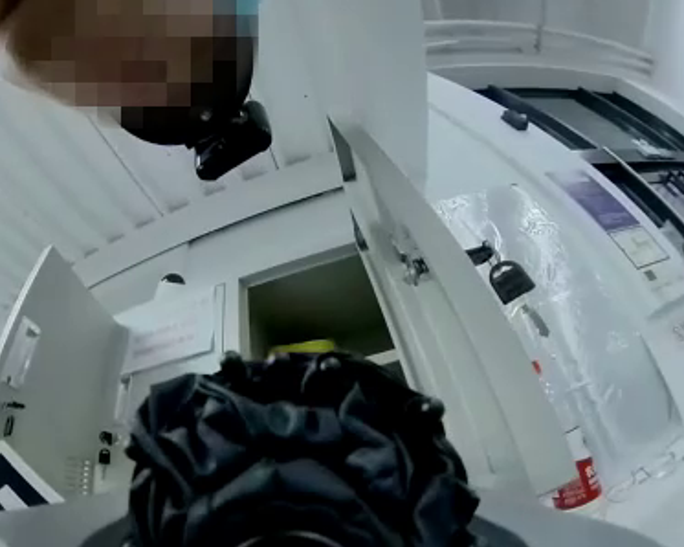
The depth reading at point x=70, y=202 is 1117 mm.
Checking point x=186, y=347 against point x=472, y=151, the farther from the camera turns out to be point x=472, y=151.
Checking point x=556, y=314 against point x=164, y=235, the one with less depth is point x=556, y=314.
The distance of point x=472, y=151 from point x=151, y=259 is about 1849 mm.
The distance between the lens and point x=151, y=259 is 1343 mm.
